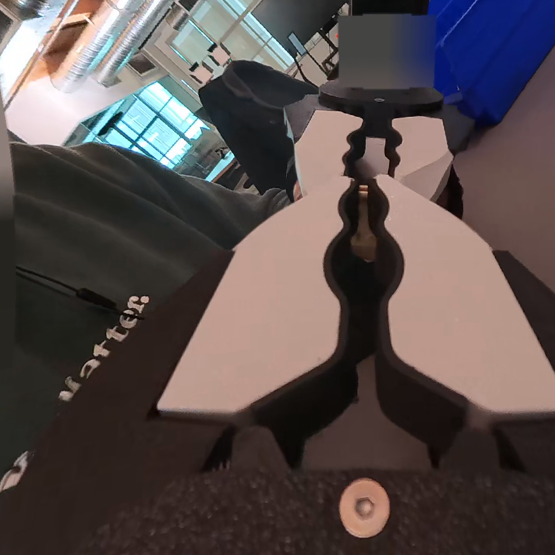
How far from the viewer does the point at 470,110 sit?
14.05 inches

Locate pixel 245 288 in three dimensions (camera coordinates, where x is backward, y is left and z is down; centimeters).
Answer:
(-9.0, 0.5, 0.2)

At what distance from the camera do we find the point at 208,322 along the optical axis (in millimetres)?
84

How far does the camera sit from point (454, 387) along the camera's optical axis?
0.066m

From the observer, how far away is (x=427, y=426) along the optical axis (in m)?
0.072

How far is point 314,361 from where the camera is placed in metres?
0.074

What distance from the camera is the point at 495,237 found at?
0.908ft

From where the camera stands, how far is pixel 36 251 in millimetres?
313

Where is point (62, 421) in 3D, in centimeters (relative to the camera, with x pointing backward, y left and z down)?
(-7.4, 3.0, 2.0)

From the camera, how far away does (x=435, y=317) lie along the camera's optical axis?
0.077 m

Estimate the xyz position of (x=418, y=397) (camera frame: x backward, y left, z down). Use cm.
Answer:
(-7.0, -2.3, 1.9)

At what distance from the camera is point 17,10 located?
362.3cm
